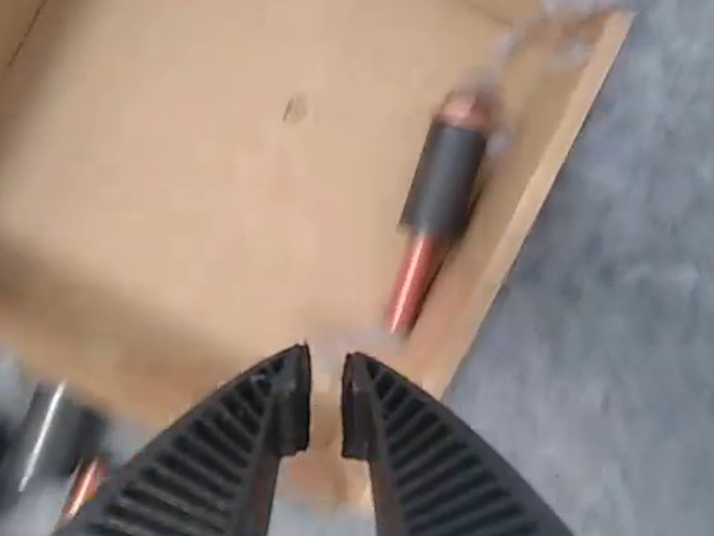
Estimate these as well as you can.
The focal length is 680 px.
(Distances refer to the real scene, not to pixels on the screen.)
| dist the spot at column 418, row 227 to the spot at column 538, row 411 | 7 cm. |
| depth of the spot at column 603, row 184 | 22 cm. |
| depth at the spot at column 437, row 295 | 22 cm. |
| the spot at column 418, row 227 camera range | 22 cm. |
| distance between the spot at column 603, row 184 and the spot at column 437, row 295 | 7 cm. |
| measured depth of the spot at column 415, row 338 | 22 cm. |
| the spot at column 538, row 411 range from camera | 22 cm. |
